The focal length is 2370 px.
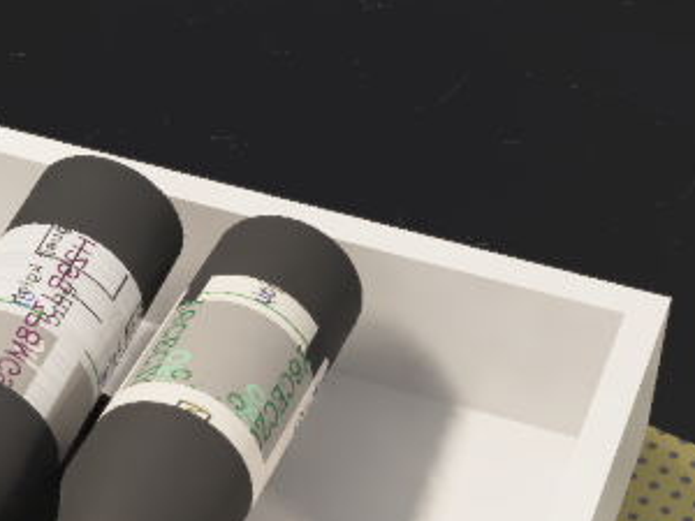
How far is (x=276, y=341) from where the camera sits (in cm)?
82.4

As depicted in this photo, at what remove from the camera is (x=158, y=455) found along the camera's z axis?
765mm

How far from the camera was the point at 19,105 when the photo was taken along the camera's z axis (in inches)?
89.62

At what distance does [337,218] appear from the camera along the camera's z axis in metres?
0.910

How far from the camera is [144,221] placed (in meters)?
0.866

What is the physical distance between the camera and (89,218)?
2.800ft

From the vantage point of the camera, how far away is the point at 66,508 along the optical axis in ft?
2.515

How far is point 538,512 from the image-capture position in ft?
2.952

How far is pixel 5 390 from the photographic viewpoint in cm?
79.5
